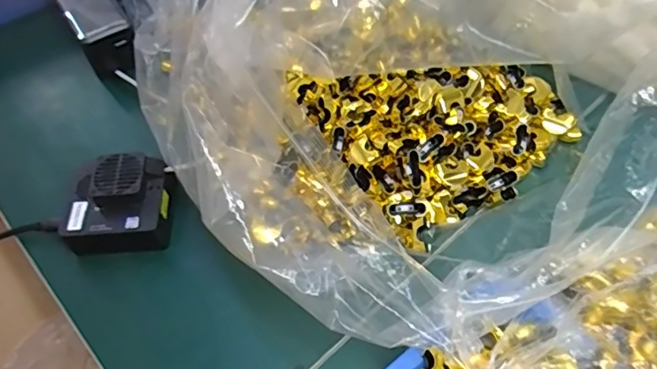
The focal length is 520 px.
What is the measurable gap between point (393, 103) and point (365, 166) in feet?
0.220

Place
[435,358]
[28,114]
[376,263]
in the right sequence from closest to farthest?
[435,358] → [376,263] → [28,114]

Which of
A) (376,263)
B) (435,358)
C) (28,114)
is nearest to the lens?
(435,358)

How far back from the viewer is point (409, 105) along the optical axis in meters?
0.447

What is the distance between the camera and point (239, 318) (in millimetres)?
402

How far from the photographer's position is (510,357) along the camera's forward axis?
307 mm

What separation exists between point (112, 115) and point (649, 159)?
0.468 meters

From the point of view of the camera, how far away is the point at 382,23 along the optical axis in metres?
0.492

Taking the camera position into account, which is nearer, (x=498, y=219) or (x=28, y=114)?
(x=498, y=219)

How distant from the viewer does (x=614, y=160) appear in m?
0.352

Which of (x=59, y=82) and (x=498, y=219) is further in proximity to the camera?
(x=59, y=82)

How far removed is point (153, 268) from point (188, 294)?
0.038 metres

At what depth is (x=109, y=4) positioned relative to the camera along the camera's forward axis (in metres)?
0.549

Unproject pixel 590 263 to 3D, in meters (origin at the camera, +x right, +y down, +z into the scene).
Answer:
(0.164, 0.049, 0.325)

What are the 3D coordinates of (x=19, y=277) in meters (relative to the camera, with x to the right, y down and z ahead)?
(-0.701, 0.211, 1.178)

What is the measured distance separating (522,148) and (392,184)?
0.391 feet

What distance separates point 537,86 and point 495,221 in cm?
15.2

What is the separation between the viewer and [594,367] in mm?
302

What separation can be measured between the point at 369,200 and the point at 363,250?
4.0cm

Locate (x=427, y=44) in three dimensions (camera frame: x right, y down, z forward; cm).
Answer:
(9.2, -13.0, 48.2)

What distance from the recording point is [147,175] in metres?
0.418

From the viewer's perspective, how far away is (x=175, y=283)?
1.390 ft

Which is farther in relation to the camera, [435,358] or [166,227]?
[166,227]
